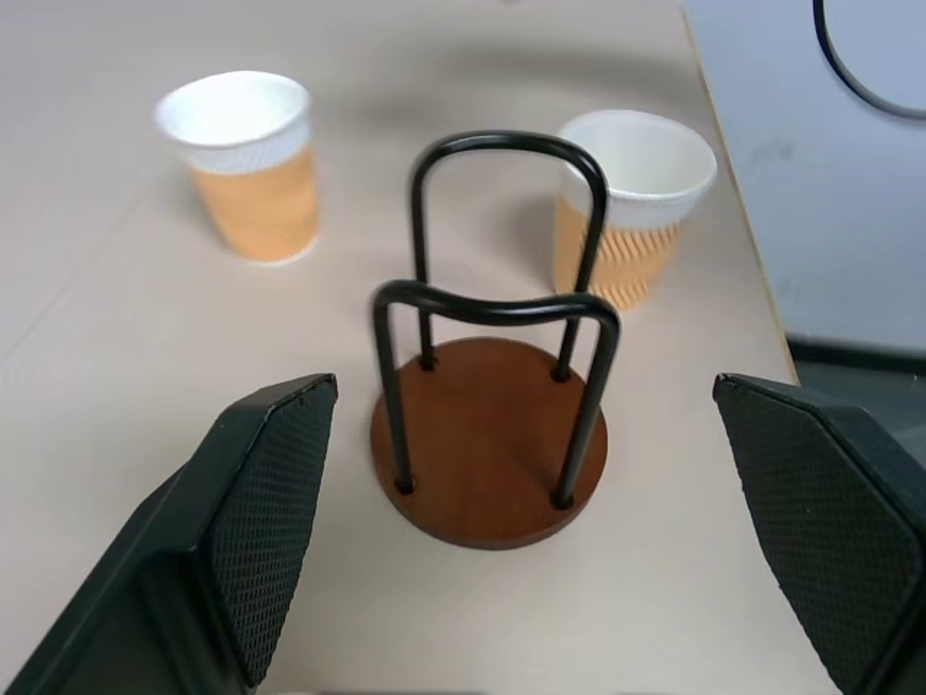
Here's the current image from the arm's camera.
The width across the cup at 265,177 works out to 68 millimeters.
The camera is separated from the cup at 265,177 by 292 millimeters.
